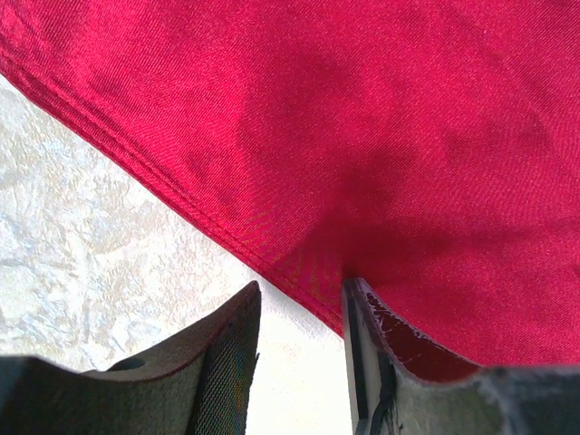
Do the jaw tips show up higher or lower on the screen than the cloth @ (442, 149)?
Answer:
Lower
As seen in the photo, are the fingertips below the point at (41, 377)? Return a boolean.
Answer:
False
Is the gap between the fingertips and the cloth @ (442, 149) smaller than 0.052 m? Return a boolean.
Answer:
False
